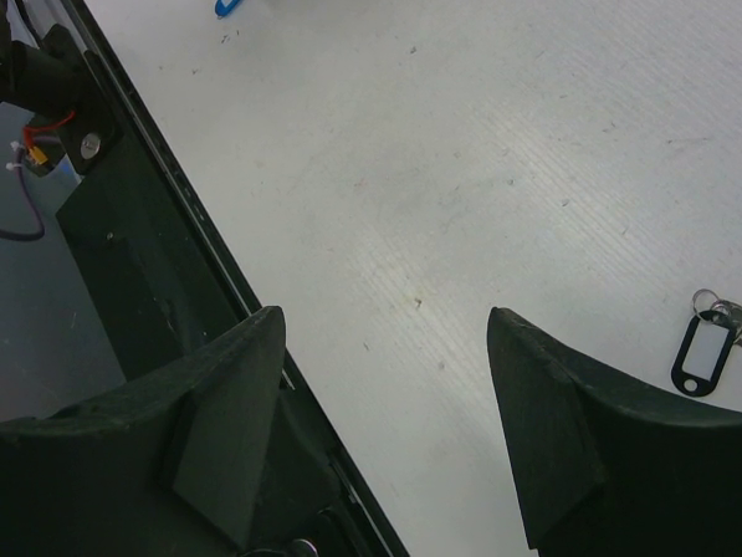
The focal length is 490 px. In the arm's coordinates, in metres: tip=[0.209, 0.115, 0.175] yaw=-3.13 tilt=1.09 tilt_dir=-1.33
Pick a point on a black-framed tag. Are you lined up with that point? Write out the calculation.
Black-framed tag: at (704, 349)
Going straight down, the gripper lands at: (502, 330)
Error right in the image ≈ 0.110 m
Error up in the image ≈ -0.011 m
Image right, in the arm's axes = (cos(yaw), sin(yaw)) = (cos(-3.13), sin(-3.13)) = (-1.000, -0.012)
Image up, in the arm's axes = (-sin(yaw), cos(yaw)) = (0.012, -1.000)
Move = error right * image right + error up * image up = 0.110 * (-1.000, -0.012) + (-0.011) * (0.012, -1.000) = (-0.110, 0.010) m
Target = tip + move = (0.209, 0.115) + (-0.110, 0.010) = (0.099, 0.125) m
Distance to move = sqrt((-0.110)^2 + 0.010^2) = 0.110 m
Lined up (within 0.02 m)? 0.110 >= 0.02, so no
